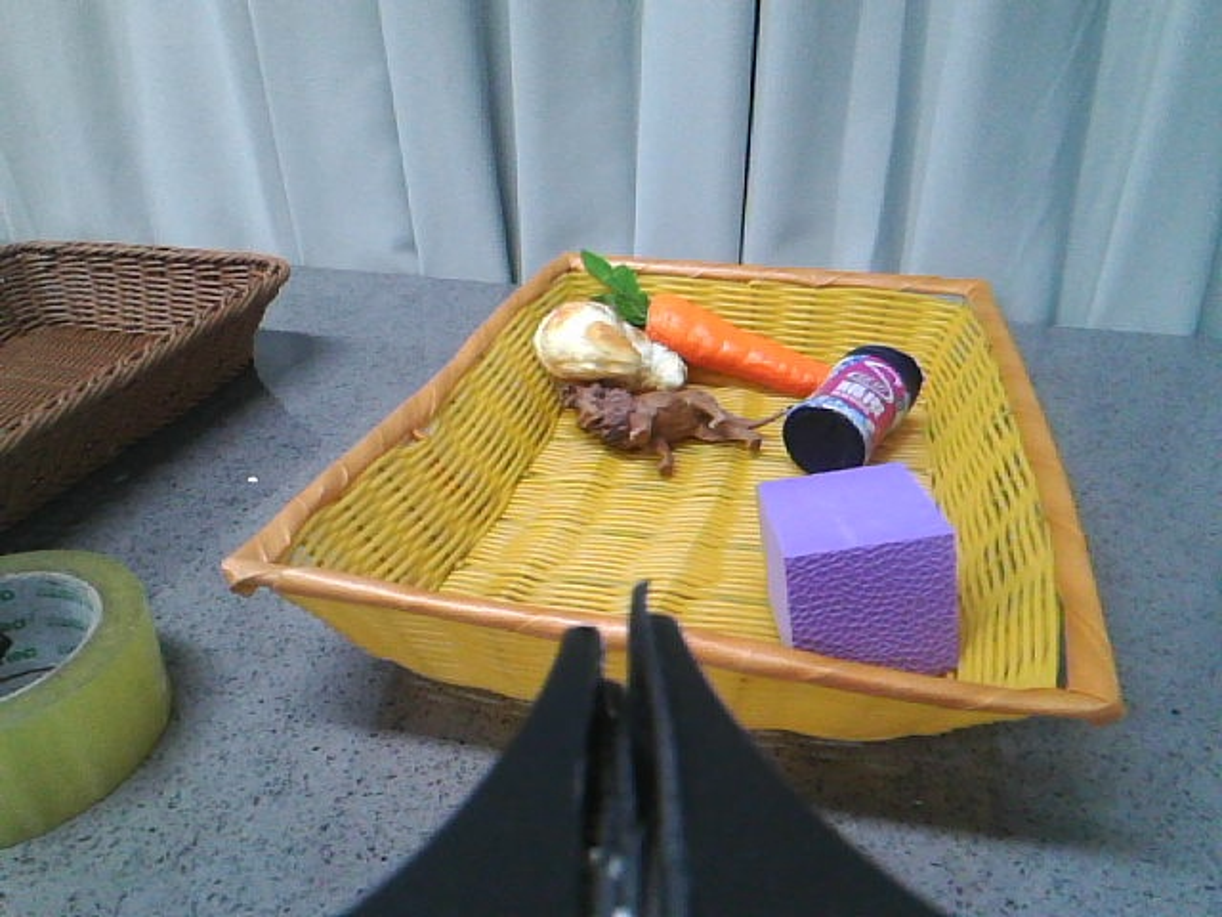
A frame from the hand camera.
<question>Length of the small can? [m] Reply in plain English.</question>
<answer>Measured along its longest side, the small can is about 0.087m.</answer>
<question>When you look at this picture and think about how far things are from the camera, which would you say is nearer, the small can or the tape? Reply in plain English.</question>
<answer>Of the two, the small can and the tape, the one nearest the camera is the tape.</answer>
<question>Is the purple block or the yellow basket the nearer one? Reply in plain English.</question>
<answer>Weighing the purple block against the yellow basket for camera distance, the nearer is the purple block.</answer>
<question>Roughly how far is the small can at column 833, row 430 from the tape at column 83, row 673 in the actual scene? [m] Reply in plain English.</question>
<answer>Going straight from the small can at column 833, row 430 to the tape at column 83, row 673 covers 0.349m.</answer>
